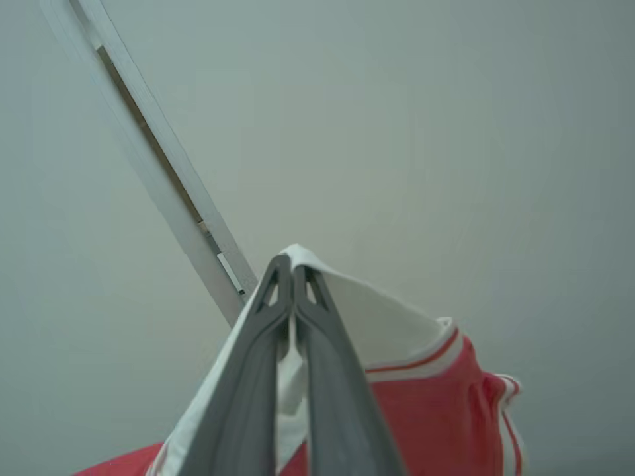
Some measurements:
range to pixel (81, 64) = 45.0 centimetres
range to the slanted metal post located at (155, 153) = 47.5 centimetres
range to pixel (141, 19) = 42.8 centimetres
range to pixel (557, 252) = 46.2 centimetres
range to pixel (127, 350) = 55.9 centimetres
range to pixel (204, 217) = 48.8 centimetres
